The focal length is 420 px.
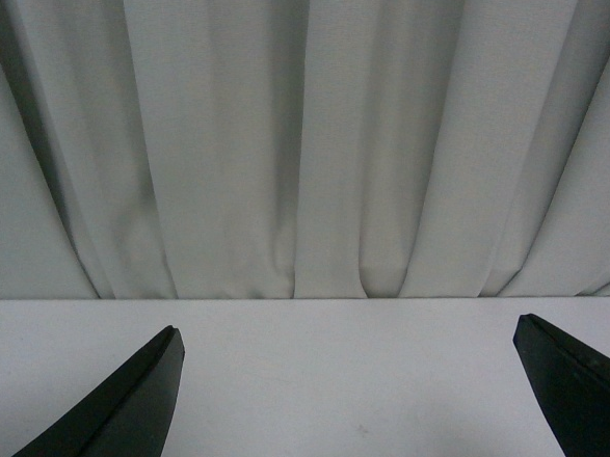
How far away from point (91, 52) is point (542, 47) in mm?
358

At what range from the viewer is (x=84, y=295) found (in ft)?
1.674

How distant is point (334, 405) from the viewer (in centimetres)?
38.8

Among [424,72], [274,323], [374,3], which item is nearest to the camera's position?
[374,3]

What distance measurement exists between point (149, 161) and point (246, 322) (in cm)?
21.0

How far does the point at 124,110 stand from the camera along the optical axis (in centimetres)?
37.2

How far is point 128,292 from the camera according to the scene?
506mm

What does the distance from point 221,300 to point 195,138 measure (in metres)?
0.224

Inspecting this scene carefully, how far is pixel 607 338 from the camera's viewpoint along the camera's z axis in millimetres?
466

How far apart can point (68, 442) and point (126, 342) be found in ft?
1.417

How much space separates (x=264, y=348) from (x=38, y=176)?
0.947 ft

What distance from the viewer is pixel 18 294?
1.655 ft

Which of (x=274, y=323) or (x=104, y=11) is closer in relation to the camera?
(x=104, y=11)

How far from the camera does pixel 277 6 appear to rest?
318 millimetres

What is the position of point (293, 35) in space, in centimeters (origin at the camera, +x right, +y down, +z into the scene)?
(-0.9, -15.5, 33.4)

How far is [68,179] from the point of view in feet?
1.345

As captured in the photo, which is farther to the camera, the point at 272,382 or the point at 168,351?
the point at 272,382

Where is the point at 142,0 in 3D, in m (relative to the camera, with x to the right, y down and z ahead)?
(-0.120, -0.168, 0.304)

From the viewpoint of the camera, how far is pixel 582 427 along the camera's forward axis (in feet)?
0.261

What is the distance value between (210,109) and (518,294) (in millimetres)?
428

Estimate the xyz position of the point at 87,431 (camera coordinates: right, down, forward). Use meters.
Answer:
(-0.035, 0.033, 0.065)

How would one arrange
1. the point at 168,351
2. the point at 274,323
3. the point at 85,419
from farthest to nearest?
the point at 274,323, the point at 168,351, the point at 85,419

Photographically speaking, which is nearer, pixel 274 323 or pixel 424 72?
pixel 424 72
